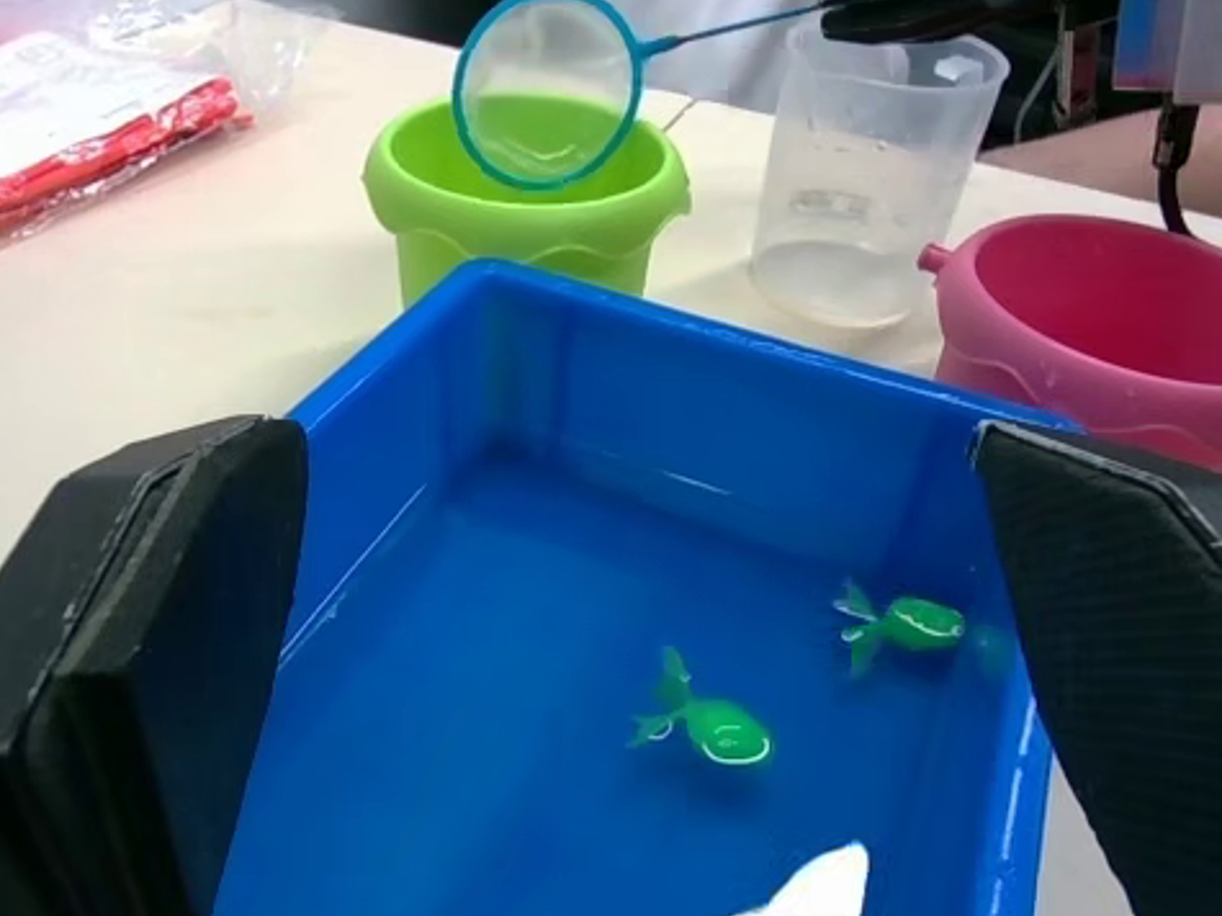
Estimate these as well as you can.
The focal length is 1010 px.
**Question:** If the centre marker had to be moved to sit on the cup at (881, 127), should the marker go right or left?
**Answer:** right

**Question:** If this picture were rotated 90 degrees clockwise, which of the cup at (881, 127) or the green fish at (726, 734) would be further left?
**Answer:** the green fish

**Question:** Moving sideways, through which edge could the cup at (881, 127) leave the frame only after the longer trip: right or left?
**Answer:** left

